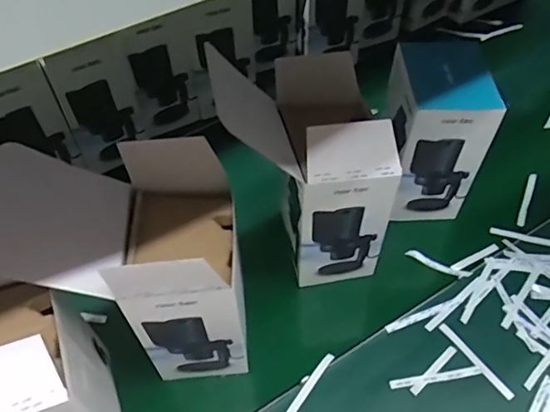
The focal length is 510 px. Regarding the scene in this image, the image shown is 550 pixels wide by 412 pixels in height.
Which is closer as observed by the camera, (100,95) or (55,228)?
(55,228)

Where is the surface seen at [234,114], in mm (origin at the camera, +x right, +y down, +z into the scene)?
(-40, -91, 501)

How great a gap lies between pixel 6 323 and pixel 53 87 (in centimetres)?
38.9

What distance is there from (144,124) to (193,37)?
0.17 m

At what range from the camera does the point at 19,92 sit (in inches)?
28.37

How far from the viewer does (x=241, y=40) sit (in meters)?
0.86

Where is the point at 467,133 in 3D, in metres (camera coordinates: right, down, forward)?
(0.253, -0.096, 0.667)

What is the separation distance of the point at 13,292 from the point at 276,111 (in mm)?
361

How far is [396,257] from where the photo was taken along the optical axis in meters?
0.85

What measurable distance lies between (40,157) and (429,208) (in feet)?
1.82

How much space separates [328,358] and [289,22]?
64.0 cm

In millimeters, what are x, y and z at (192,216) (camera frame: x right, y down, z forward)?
(-94, 12, 575)

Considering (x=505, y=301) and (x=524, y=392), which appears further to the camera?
(x=505, y=301)

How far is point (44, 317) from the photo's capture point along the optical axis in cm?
49.4

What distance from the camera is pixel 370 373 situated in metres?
0.66

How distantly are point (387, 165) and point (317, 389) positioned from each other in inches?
11.65

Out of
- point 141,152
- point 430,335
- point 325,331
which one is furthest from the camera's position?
point 325,331

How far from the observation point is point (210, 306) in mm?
526

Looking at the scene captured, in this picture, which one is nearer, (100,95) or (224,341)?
(224,341)

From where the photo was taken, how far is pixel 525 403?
2.067 feet

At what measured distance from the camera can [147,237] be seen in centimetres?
55.3

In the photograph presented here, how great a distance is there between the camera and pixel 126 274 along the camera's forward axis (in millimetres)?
465

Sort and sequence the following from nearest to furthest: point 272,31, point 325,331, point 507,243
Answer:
1. point 507,243
2. point 325,331
3. point 272,31
